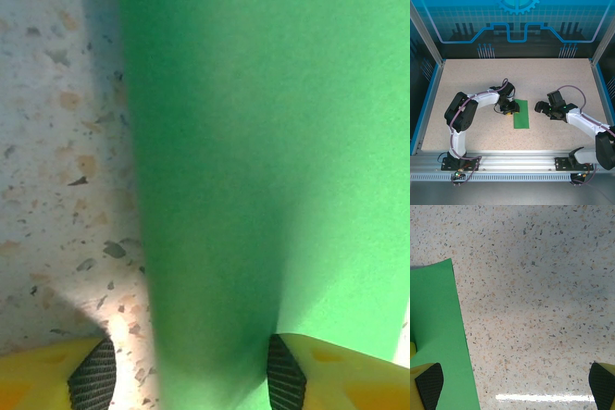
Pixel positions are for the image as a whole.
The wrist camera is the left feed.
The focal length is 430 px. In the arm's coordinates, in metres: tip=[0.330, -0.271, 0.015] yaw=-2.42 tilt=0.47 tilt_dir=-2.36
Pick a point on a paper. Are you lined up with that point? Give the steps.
Paper: pixel (301, 123)
Going straight down, the gripper lands at: (177, 339)
Error right in the picture ≈ 0.029 m
Error up in the picture ≈ 0.046 m
Picture right, in the arm's axes = (cos(yaw), sin(yaw)) = (cos(-2.42), sin(-2.42)) = (-0.751, -0.661)
Picture up, in the arm's axes = (-sin(yaw), cos(yaw)) = (0.661, -0.751)
Move = error right * picture right + error up * picture up = 0.029 * (-0.751, -0.661) + 0.046 * (0.661, -0.751) = (0.009, -0.054) m
New position = tip + move = (0.330, -0.271) + (0.009, -0.054) = (0.339, -0.325) m
Length of the move = sqrt(0.009^2 + (-0.054)^2) = 0.055 m
Lined up (within 0.02 m)? 0.055 >= 0.02, so no
